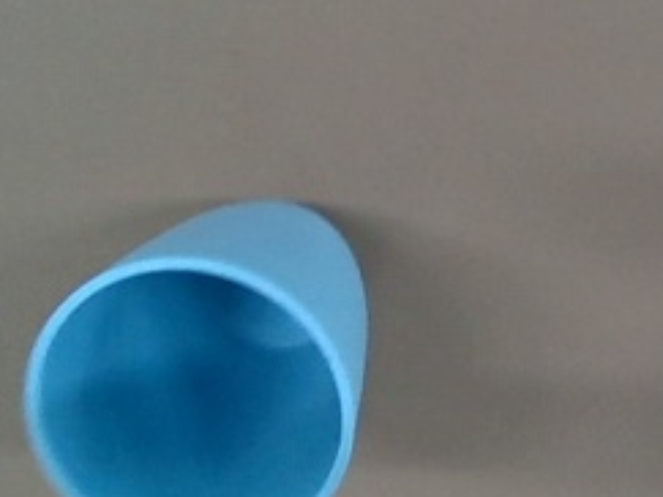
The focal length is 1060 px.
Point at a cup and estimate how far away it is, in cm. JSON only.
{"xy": [195, 378], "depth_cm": 31.4}
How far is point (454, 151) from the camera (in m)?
0.337
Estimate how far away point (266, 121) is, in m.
0.334
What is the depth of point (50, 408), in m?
0.250
